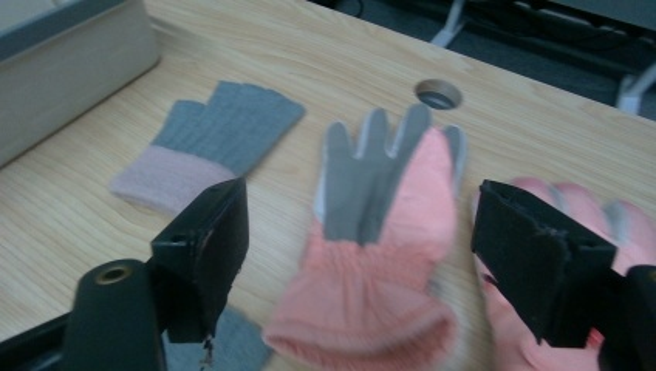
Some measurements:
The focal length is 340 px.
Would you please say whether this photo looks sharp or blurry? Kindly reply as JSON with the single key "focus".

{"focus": "blurry"}

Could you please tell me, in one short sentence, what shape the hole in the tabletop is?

The hole in the tabletop is round.

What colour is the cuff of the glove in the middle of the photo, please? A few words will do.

Salmon pink

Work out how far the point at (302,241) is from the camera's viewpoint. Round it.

24 centimetres

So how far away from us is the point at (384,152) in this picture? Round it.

26 centimetres

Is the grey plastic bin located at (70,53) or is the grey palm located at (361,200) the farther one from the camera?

the grey plastic bin

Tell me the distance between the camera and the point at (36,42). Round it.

25 centimetres

